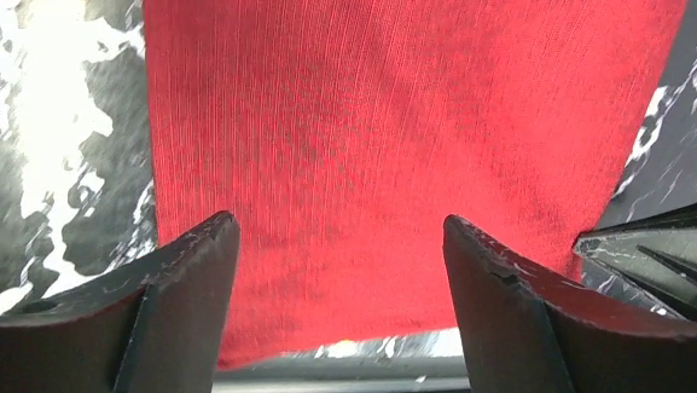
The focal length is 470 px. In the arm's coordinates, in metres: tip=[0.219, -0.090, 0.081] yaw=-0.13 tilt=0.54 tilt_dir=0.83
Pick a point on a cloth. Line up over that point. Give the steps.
Cloth: pixel (389, 51)
Spot straight below the gripper: (293, 143)
Gap right in the image ≈ 0.043 m
Gap up in the image ≈ 0.039 m
Image right, in the arm's axes = (cos(yaw), sin(yaw)) = (cos(-0.13), sin(-0.13)) = (0.992, -0.130)
Image up, in the arm's axes = (-sin(yaw), cos(yaw)) = (0.130, 0.992)
Move = gap right × image right + gap up × image up = 0.043 × (0.992, -0.130) + 0.039 × (0.130, 0.992) = (0.048, 0.033) m
Goal = tip + move = (0.219, -0.090) + (0.048, 0.033) = (0.267, -0.057) m
Length of the move = √(0.048² + 0.033²) = 0.058 m
Lined up before the move (within 0.02 m)? 0.058 ≥ 0.02, so no
